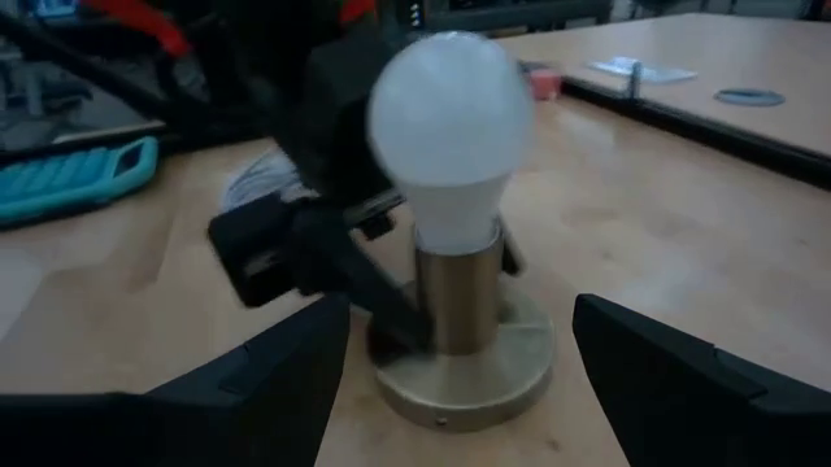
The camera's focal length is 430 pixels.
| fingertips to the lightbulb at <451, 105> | 6.9 centimeters |
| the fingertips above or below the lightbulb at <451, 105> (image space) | below |
